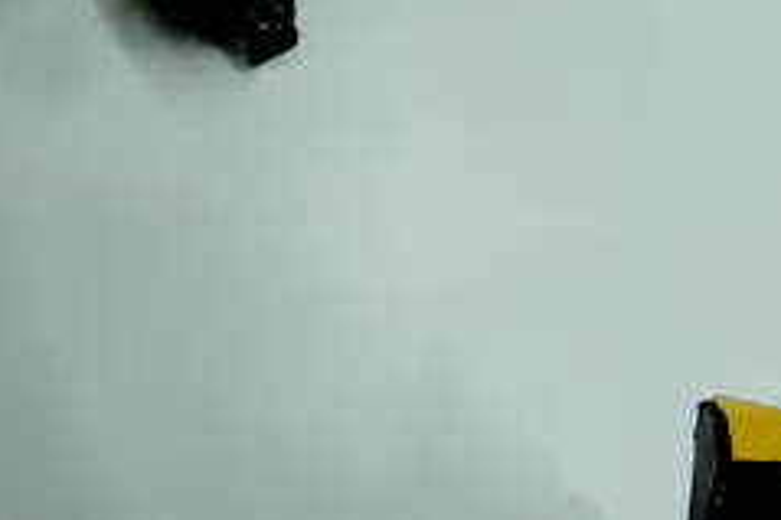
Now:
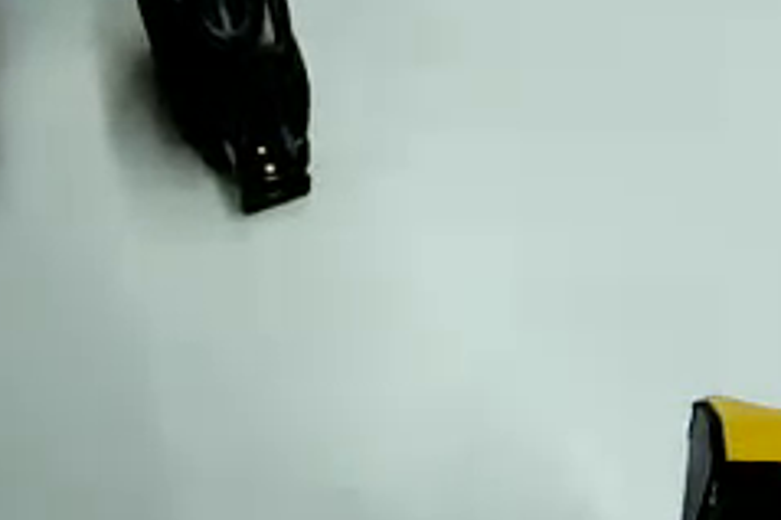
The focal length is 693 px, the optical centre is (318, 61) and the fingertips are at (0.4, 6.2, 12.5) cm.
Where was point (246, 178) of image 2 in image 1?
[248, 34]
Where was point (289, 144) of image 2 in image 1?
[276, 7]
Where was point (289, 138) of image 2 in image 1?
[275, 3]
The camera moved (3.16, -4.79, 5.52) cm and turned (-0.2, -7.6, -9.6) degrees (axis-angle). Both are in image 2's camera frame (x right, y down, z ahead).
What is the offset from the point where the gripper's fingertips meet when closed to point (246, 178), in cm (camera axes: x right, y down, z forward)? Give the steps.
Match in image 1: (248, 34)
Lens distortion: small
With the camera's turn undone = (248, 34) rotated by (0.2, 7.6, 9.6) degrees = (345, 28)
Disparity in y = 28 - 178 = -150 px
Pixels from centre = 28 - 61 = -33 px
Depth = (focal length × move down - pixels from centre × move ahead) / disparity = (693 × (-4.79) - (-33) × 5.52) / (-150) = (-3319.47 - (-182.16)) / (-150) = -3137.31 / (-150) = 20.9 cm
Right of the camera = (x - centre x) × depth / focal length = (246 - 318) × 20.9 / 693 = -2.2 cm
Down from the camera = (y - centre y) × depth / focal length = (178 - 61) × 20.9 / 693 = 3.5 cm
From the fingertips = (right, down, depth) - fingertips = (-2.2, 3.5, 20.9) - (0.4, 6.2, 12.5) = (-2.6, -2.7, 8.4) cm
Is that point where the fingertips would close? no
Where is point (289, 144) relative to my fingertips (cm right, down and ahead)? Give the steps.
Match in image 1: (276, 7)
Lens distortion: small
With the camera's turn undone = (276, 7) rotated by (0.2, 7.6, 9.6) degrees = (377, 6)
Disparity in y = 6 - 144 = -138 px
Pixels from centre = 6 - 61 = -55 px
Depth = (focal length × move down - pixels from centre × move ahead) / disparity = (693 × (-4.79) - (-55) × 5.52) / (-138) = (-3319.47 - (-303.6)) / (-138) = -3015.87 / (-138) = 21.9 cm
Right of the camera = (x - centre x) × depth / focal length = (289 - 318) × 21.9 / 693 = -0.9 cm
Down from the camera = (y - centre y) × depth / focal length = (144 - 61) × 21.9 / 693 = 2.6 cm
From the fingertips = (right, down, depth) - fingertips = (-0.9, 2.6, 21.9) - (0.4, 6.2, 12.5) = (-1.3, -3.6, 9.4) cm
Is that point where the fingertips would close? no
